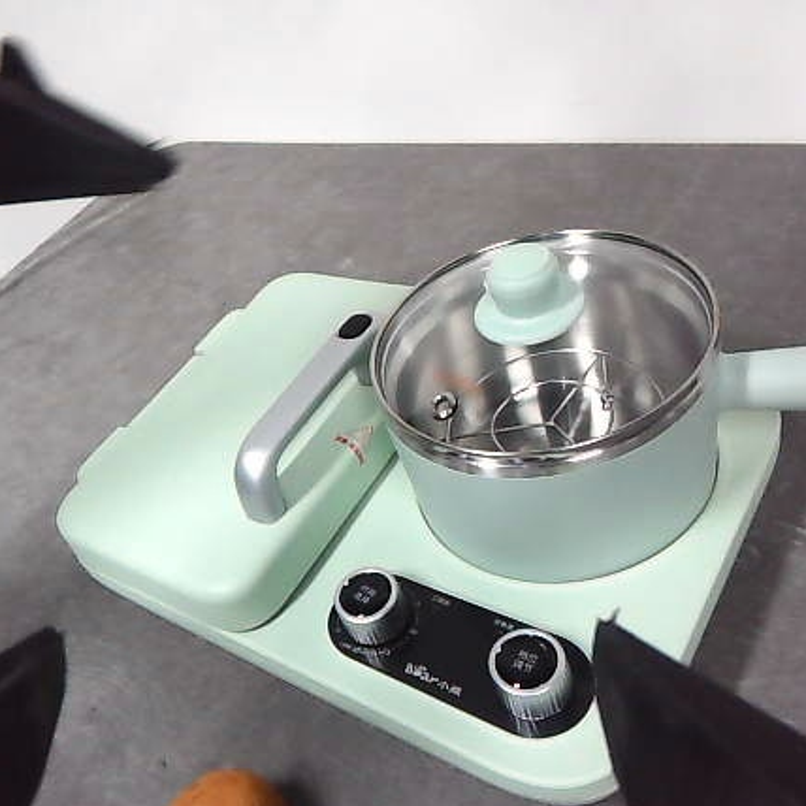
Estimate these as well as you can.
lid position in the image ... (543, 347)
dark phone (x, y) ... no dark phone in this image
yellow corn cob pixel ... can't see any yellow corn cob
